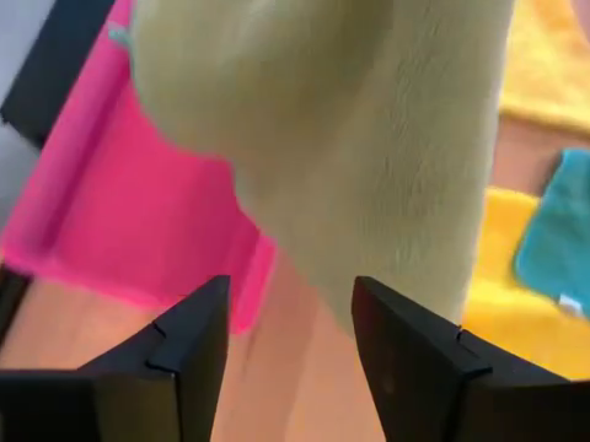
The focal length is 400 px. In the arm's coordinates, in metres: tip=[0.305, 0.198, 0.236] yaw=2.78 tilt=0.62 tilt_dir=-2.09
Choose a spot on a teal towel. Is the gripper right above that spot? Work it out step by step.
Teal towel: pixel (582, 259)
Going straight down, the gripper lands at: (241, 321)
Offset right in the image ≈ 0.330 m
Offset up in the image ≈ 0.055 m
Image right, in the arm's axes = (cos(yaw), sin(yaw)) = (cos(2.78), sin(2.78)) = (-0.935, 0.354)
Image up, in the arm's axes = (-sin(yaw), cos(yaw)) = (-0.354, -0.935)
Move = offset right × image right + offset up × image up = 0.330 × (-0.935, 0.354) + 0.055 × (-0.354, -0.935) = (-0.328, 0.065) m
Goal = tip + move = (0.305, 0.198) + (-0.328, 0.065) = (-0.023, 0.263) m
Length of the move = √((-0.328)² + 0.065²) = 0.334 m
Lined up (within 0.02 m)? 0.334 ≥ 0.02, so no
